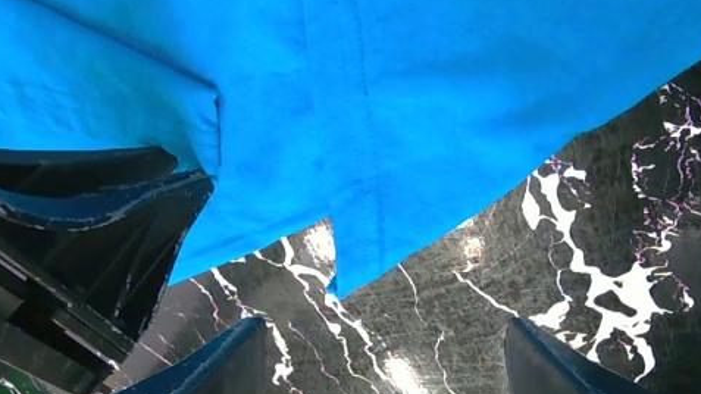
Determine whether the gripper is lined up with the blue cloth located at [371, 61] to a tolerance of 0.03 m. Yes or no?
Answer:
yes
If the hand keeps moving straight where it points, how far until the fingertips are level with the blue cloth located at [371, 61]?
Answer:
Still 3.9 in.
